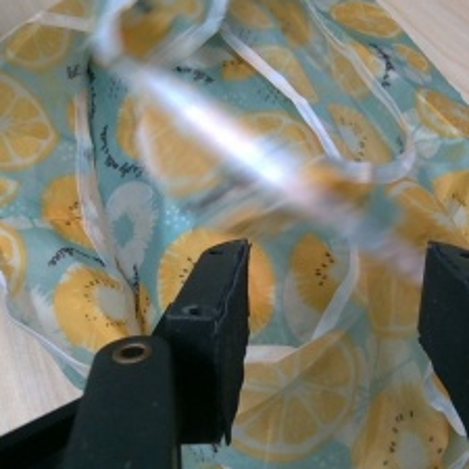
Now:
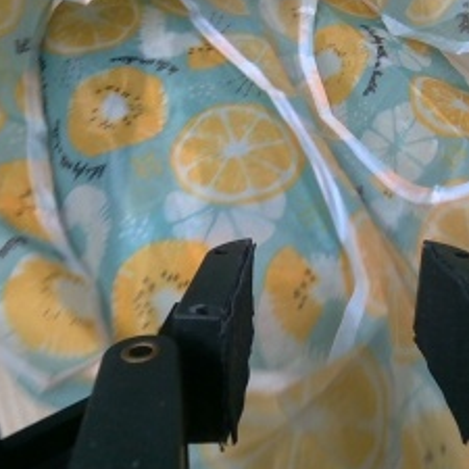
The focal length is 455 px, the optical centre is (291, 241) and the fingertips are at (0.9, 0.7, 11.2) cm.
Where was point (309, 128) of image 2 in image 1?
[329, 129]
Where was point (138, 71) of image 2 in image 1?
[177, 80]
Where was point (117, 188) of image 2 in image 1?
[160, 185]
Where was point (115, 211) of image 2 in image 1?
[158, 204]
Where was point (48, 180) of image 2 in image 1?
[93, 190]
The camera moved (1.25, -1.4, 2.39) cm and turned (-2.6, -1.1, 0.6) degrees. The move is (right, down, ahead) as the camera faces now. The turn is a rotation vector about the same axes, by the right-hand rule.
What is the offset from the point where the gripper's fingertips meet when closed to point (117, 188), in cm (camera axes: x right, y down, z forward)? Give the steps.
In image 1: (160, 185)
Lens distortion: small
Corrected for the turn = (160, 185) rotated by (2.6, 1.1, -0.6) degrees = (168, 166)
Disparity in x = 168 - 117 = 51 px
Pixels from centre = 168 - 291 = -123 px
Depth = (focal length × move right - pixels from centre × move ahead) / disparity = (455 × 1.25 - (-123) × 2.39) / 51 = (568.75 - (-293.97)) / 51 = 862.72 / 51 = 16.9 cm
Right of the camera = (x - centre x) × depth / focal length = (117 - 291) × 16.9 / 455 = -6.5 cm
Down from the camera = (y - centre y) × depth / focal length = (188 - 241) × 16.9 / 455 = -2.0 cm
From the fingertips = (right, down, depth) - fingertips = (-6.5, -2.0, 16.9) - (0.9, 0.7, 11.2) = (-7.4, -2.7, 5.7) cm
Would the fingertips close on that exact spot? no
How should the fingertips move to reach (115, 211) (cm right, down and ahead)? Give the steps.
In image 1: (158, 204)
Lens distortion: small
Corrected for the turn = (158, 204) rotated by (2.6, 1.1, -0.6) degrees = (166, 185)
Disparity in x = 166 - 115 = 51 px
Pixels from centre = 166 - 291 = -125 px
Depth = (focal length × move right - pixels from centre × move ahead) / disparity = (455 × 1.25 - (-125) × 2.39) / 51 = (568.75 - (-298.75)) / 51 = 867.5 / 51 = 17.0 cm
Right of the camera = (x - centre x) × depth / focal length = (115 - 291) × 17.0 / 455 = -6.6 cm
Down from the camera = (y - centre y) × depth / focal length = (211 - 241) × 17.0 / 455 = -1.1 cm
From the fingertips = (right, down, depth) - fingertips = (-6.6, -1.1, 17.0) - (0.9, 0.7, 11.2) = (-7.5, -1.8, 5.8) cm
Would the fingertips close on that exact spot? no
